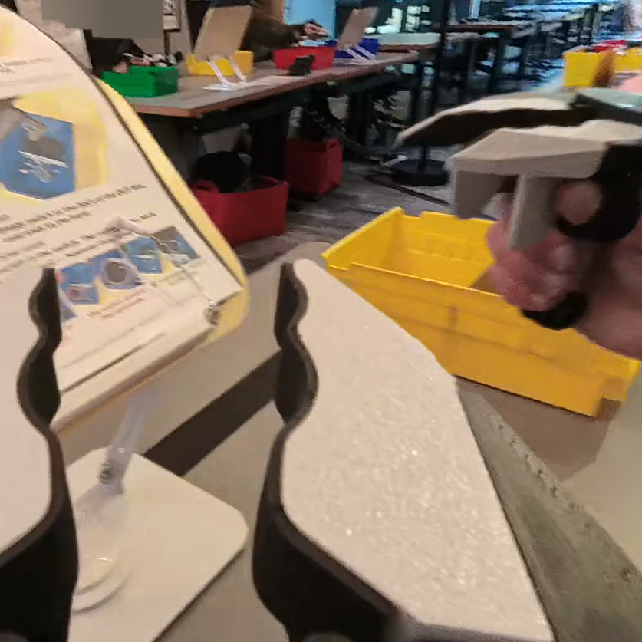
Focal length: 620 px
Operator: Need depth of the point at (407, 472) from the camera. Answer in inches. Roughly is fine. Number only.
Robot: 3
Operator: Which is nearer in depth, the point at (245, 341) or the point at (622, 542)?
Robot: point at (622, 542)
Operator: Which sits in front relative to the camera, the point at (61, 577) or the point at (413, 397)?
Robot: point at (61, 577)
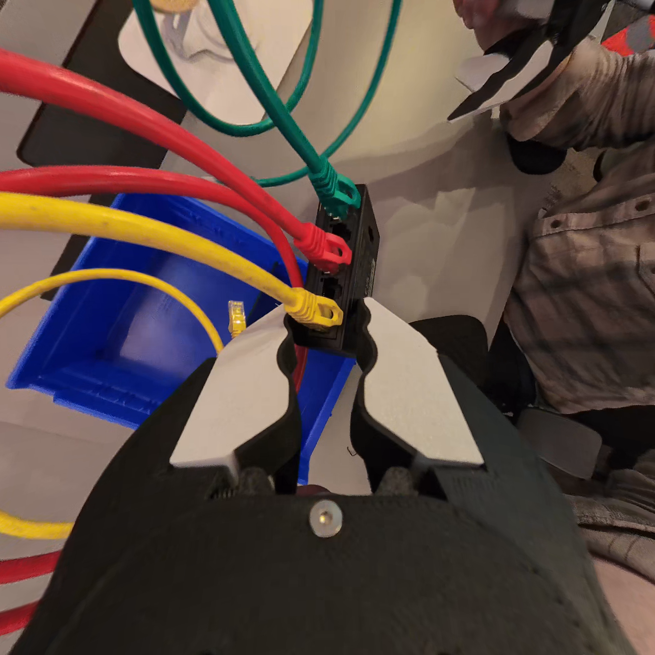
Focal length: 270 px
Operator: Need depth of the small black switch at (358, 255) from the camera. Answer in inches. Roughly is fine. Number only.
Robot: 5
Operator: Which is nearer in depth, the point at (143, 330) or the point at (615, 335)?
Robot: point at (143, 330)
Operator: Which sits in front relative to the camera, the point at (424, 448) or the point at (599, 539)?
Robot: point at (424, 448)
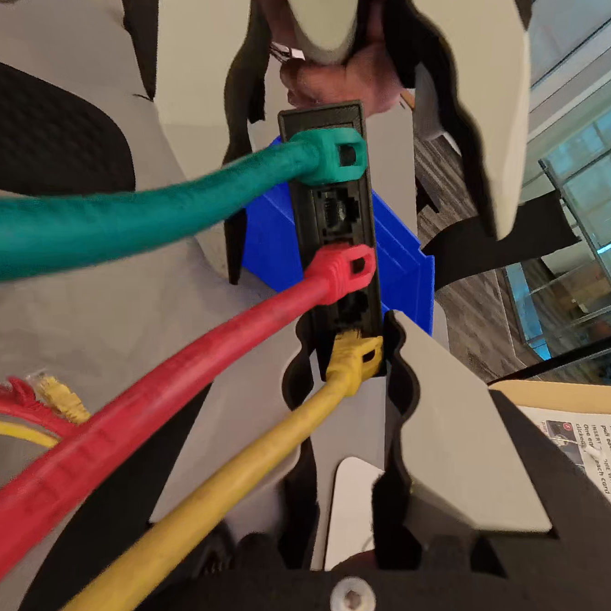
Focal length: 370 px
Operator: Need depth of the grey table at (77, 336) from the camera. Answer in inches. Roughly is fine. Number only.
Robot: 12
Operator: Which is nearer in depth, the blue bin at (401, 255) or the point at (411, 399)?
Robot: point at (411, 399)
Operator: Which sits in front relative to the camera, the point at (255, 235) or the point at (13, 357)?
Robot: point at (13, 357)
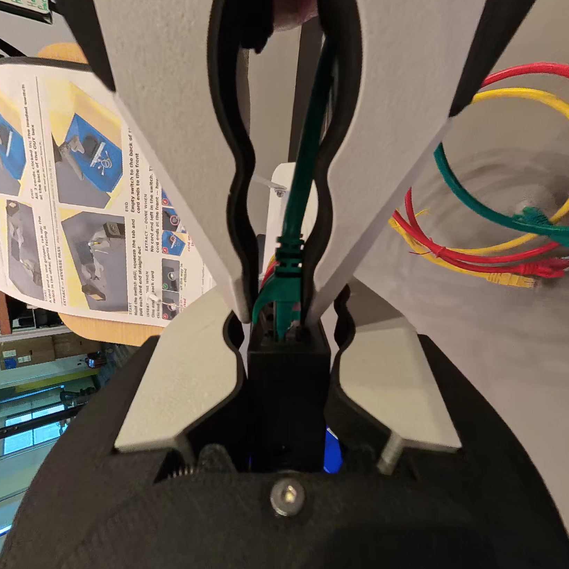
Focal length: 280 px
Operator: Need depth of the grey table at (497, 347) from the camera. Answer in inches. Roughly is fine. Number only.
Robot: 11
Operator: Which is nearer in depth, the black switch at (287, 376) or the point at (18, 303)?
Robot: black switch at (287, 376)
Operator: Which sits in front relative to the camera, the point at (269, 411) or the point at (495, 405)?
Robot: point at (269, 411)
